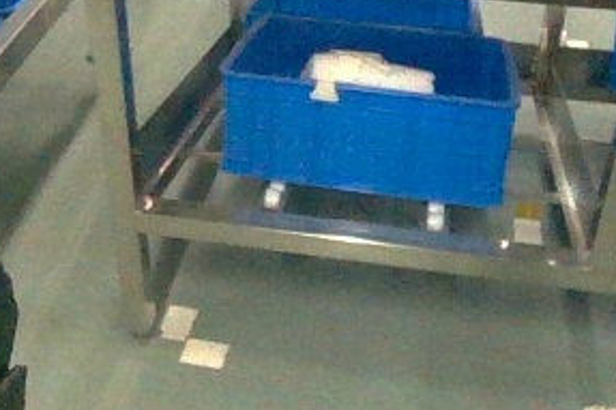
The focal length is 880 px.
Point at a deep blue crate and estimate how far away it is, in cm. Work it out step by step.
Position in the image: (436, 147)
Opposite edges: (225, 94), (512, 124)
Size in pixels = √((512 − 225)² + (124 − 94)²) = 289 px
Physical size ≈ 39.9 cm
Distance from the camera = focal length × physical size ÷ size in pixels = 880 × 39.9 ÷ 289 = 121.5 cm
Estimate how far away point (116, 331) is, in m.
1.39
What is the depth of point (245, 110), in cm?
124.8
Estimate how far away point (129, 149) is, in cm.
116.8
